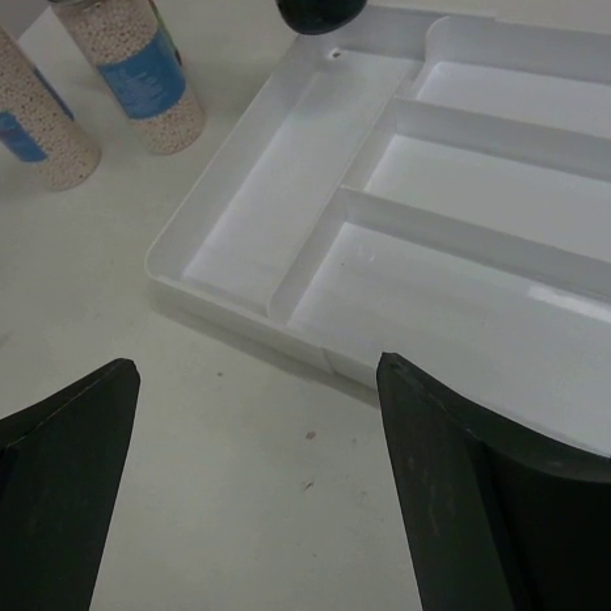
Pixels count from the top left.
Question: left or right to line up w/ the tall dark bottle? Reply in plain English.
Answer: With respect to the fingers, the tall dark bottle is located on the right.

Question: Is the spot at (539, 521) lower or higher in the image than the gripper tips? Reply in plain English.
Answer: The spot at (539, 521) is lower in the image.

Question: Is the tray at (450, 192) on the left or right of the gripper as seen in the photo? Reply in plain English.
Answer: To center on the tray, the arm must translate right.

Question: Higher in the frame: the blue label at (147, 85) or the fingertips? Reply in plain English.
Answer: In the frame, the blue label at (147, 85) appears higher than the fingertips.

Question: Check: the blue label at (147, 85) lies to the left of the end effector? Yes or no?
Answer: yes

